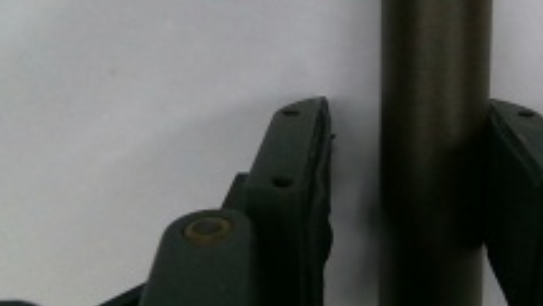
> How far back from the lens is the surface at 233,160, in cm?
Looks like 11 centimetres.
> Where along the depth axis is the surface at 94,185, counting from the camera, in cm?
That's 12 centimetres.
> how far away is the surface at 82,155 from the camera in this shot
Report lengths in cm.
Approximately 12 centimetres.
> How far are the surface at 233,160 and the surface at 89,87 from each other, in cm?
Around 3 centimetres, point to point.
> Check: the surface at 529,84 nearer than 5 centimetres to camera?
no
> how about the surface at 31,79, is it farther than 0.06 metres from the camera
yes
